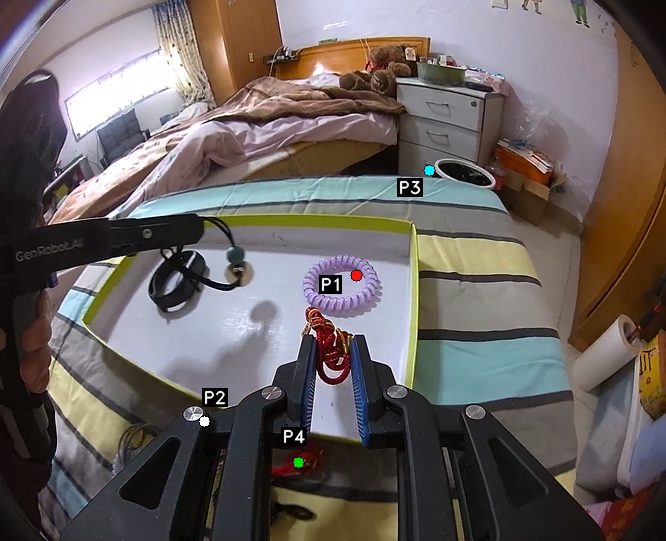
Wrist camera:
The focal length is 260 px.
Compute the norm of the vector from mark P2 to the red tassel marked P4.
It comes to 67 millimeters.
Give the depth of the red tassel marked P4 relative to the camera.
104 millimeters from the camera.
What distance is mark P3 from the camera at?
The camera is 1048 millimeters from mark P3.
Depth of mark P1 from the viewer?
196 millimeters from the camera.
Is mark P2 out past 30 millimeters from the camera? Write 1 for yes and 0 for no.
1
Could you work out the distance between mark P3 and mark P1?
That's roughly 1080 millimeters.
